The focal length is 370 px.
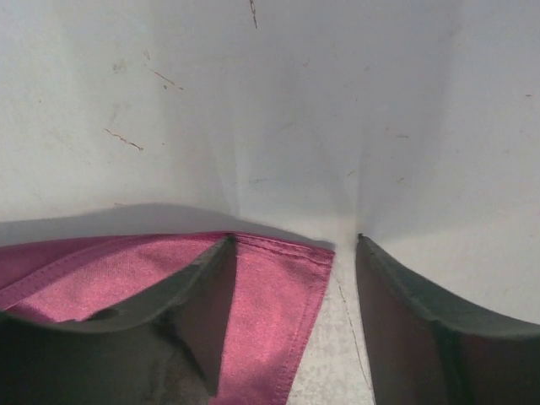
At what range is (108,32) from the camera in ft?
0.429

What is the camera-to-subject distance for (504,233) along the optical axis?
142 millimetres

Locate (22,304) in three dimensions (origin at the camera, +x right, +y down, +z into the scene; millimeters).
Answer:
(-106, 44, 163)

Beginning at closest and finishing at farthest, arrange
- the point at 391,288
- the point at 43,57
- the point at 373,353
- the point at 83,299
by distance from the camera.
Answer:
the point at 391,288
the point at 373,353
the point at 43,57
the point at 83,299

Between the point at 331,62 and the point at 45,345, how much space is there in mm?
116

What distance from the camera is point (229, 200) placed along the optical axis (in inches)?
5.85

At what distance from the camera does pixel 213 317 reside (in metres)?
0.110

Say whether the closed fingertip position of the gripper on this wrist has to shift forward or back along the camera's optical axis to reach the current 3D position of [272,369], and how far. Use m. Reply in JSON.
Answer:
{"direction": "forward", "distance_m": 0.028}

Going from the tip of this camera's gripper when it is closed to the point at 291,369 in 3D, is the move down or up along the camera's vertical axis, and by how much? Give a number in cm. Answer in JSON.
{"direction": "down", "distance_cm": 6.5}

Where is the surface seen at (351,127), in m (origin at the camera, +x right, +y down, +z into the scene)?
(0.030, -0.028, 0.134)

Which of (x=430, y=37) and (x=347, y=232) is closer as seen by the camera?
(x=430, y=37)

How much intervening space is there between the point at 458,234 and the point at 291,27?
0.341 feet

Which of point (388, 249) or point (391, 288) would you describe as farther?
point (388, 249)

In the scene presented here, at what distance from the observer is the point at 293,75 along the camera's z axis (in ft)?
0.424

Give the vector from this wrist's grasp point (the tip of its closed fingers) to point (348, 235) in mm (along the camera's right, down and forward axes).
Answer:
(22, -3, 0)

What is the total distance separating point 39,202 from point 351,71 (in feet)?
0.444

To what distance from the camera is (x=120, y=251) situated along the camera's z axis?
156 millimetres

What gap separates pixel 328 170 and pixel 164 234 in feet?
0.242

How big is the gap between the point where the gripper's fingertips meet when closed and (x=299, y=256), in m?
0.008

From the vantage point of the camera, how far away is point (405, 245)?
14.8 cm

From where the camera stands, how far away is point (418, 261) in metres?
0.150

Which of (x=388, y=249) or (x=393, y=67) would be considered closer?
(x=393, y=67)

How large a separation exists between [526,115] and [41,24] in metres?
0.176

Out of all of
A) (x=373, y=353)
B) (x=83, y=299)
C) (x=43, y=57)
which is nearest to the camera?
(x=373, y=353)

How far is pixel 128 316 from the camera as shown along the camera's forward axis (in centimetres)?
7.4

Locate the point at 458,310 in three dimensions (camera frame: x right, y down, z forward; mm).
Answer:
(40, 23, 74)
